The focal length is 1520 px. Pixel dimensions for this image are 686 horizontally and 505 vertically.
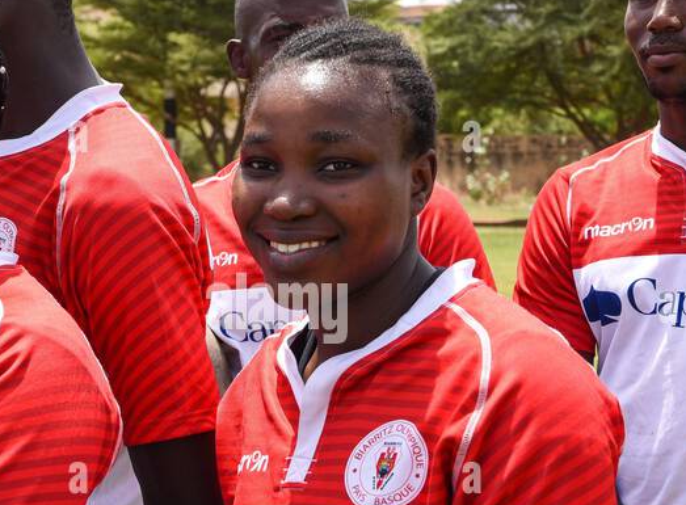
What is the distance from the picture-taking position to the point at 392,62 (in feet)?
7.71

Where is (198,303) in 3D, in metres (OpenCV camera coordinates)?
(-0.25, 0.09, 2.61)

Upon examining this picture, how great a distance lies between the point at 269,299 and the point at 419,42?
116 ft

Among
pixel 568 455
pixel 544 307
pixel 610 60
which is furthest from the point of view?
pixel 610 60

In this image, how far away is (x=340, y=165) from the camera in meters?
2.26

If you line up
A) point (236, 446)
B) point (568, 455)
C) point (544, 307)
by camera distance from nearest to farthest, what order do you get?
1. point (568, 455)
2. point (236, 446)
3. point (544, 307)

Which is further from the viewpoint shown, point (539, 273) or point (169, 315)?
point (539, 273)

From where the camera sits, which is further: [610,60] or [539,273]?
[610,60]

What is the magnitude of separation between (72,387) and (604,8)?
35.9 m

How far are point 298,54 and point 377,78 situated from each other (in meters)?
0.14

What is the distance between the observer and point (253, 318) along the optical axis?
3698 mm

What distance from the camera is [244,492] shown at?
2.24 metres

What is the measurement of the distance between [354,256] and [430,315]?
0.47 ft

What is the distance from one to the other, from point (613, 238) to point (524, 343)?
4.02 feet

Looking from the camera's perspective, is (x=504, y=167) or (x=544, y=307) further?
(x=504, y=167)

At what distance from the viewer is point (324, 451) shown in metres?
2.15

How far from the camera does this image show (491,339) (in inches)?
83.5

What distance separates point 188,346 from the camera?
2.54 m

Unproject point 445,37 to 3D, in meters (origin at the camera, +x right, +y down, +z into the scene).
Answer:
(2.53, -5.32, 38.57)

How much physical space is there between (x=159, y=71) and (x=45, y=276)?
32.3 metres

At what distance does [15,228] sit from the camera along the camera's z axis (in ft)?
8.51

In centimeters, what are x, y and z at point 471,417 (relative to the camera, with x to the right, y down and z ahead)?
(17, 22, 205)

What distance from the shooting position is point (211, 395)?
257 cm
